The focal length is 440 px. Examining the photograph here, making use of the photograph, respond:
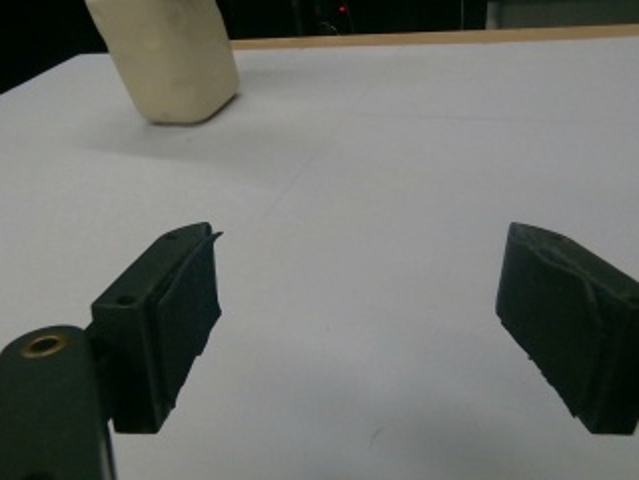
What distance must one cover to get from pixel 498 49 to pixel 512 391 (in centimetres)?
34.3

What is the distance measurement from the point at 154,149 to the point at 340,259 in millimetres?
220

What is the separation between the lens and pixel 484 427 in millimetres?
148

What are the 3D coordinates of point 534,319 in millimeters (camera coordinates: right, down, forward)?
(43, 16, 86)

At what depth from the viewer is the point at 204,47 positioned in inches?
13.99

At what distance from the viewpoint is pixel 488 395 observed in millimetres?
156

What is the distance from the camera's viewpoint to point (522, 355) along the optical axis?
16.5 centimetres

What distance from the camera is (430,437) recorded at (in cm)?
14.9

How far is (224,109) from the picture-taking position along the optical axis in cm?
40.1

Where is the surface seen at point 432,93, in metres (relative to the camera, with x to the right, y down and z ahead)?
(0.091, -0.118, 0.347)

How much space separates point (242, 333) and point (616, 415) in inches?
6.02

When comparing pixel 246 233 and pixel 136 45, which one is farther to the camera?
pixel 136 45

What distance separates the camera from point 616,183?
22.7 centimetres

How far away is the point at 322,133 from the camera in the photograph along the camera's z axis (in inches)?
13.03

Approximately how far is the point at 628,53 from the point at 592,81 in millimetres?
57

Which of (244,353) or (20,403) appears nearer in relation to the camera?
(20,403)

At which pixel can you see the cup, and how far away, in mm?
[170, 61], 340 mm
